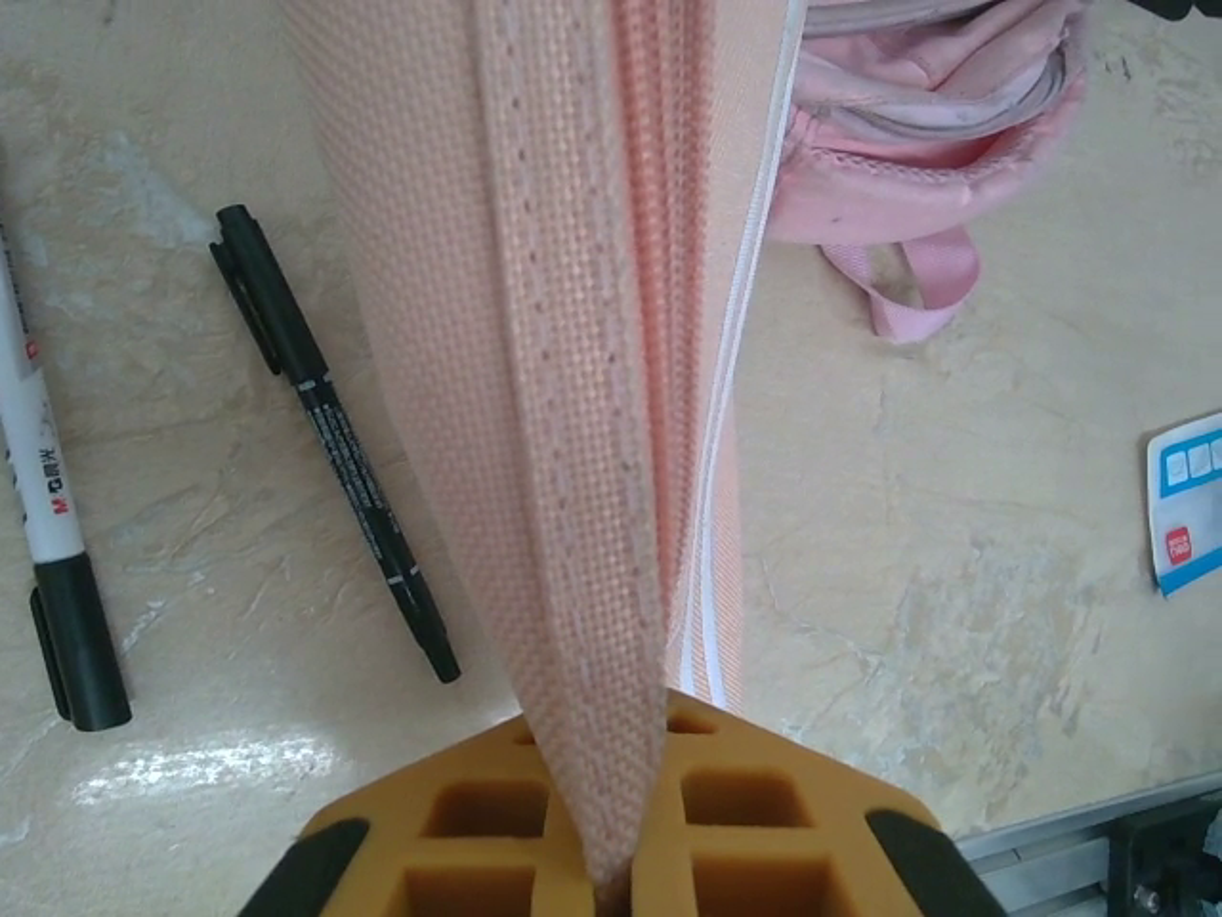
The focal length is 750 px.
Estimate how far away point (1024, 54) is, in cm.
23.1
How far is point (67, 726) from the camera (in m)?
0.179
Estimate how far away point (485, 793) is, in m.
0.072
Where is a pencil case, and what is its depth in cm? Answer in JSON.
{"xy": [573, 287], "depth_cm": 5.7}
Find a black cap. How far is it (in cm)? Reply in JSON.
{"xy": [48, 575], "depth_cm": 16.8}
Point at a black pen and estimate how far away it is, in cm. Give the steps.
Position in the image: (337, 449)
Edge pixels: (222, 211), (451, 681)
Size in pixels = sqrt((451 - 222)^2 + (681 - 211)^2) = 523 px
Actual size ≈ 14.1 cm
Depth = focal length * actual size / size in pixels = 750 * 14.1 / 523 = 20.2 cm
